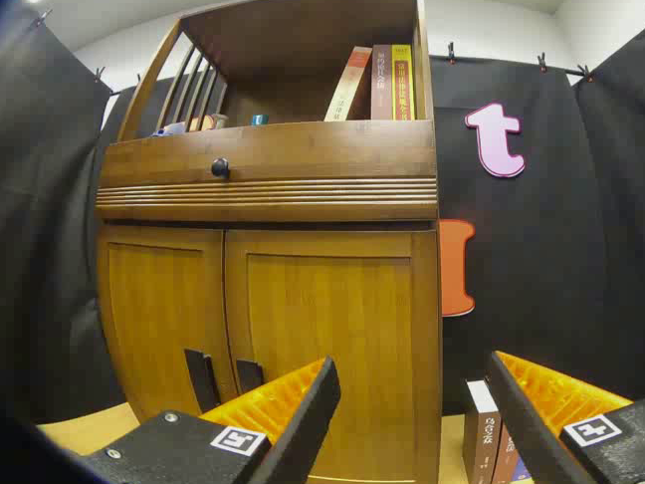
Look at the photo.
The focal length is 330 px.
| which nearer the point at (166,178) or the point at (435,27) | the point at (166,178) |
| which nearer the point at (519,212) or the point at (148,275) | the point at (148,275) |
| which nearer the point at (605,291) or the point at (334,264) | the point at (334,264) |
| the point at (458,382) distance to camera | 78 centimeters |
| point-to-point distance the point at (334,264)–the point at (148,275) | 30 centimeters |
